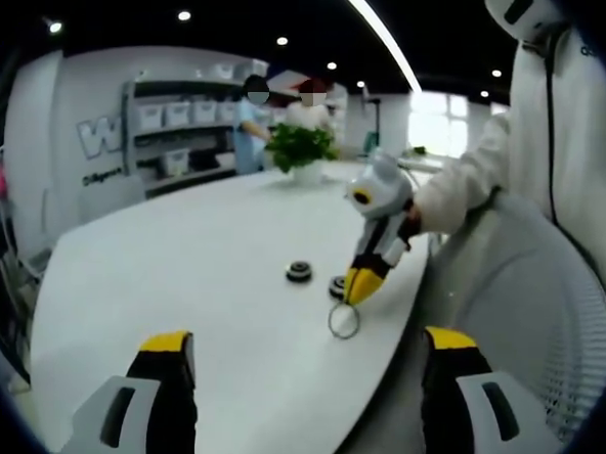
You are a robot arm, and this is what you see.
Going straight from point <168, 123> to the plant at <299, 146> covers 1691 mm.
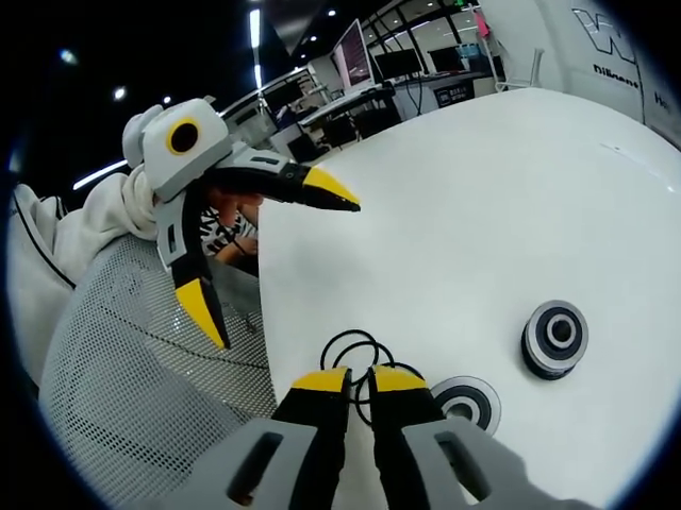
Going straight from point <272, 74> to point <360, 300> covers 5711 mm.
